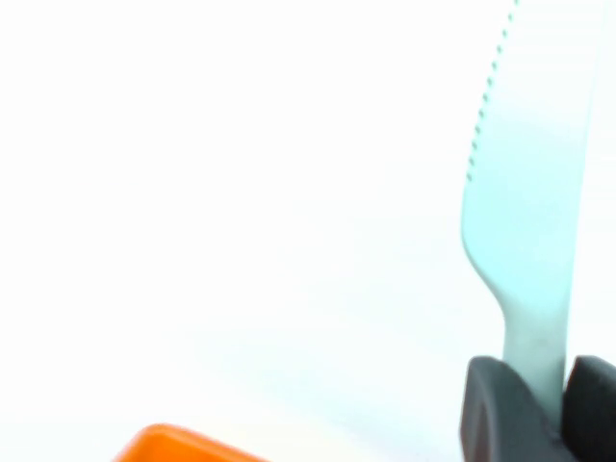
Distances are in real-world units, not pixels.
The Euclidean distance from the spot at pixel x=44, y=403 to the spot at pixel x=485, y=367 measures 36.7 cm.
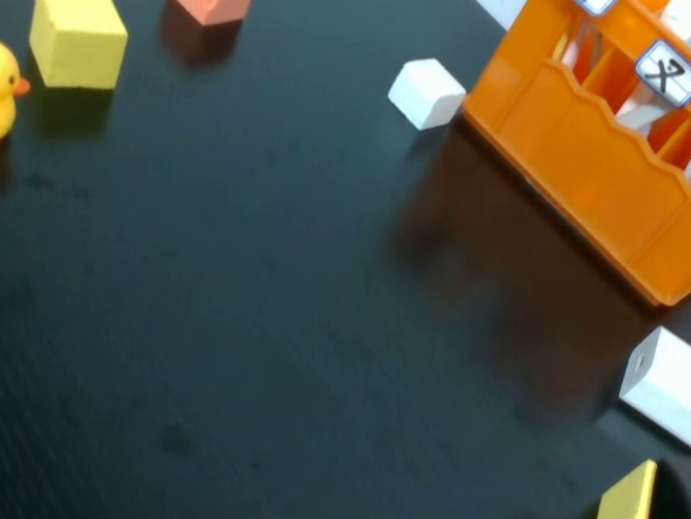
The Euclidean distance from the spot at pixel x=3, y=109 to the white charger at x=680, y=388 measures 36.4 cm.
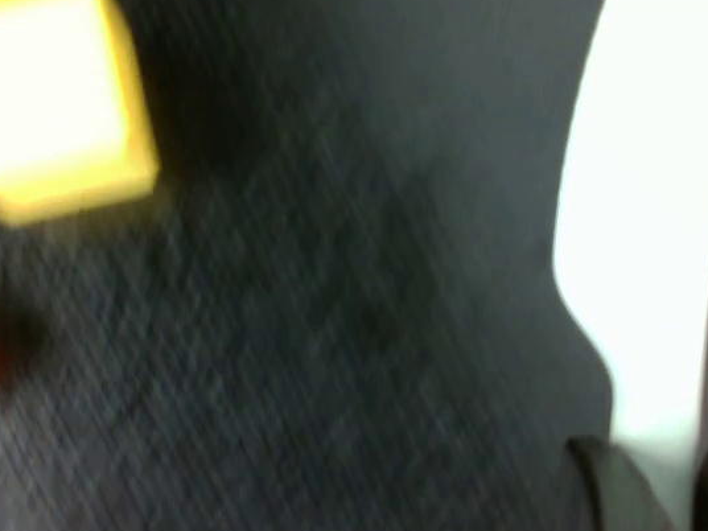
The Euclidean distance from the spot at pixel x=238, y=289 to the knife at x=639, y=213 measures 11.1 cm.
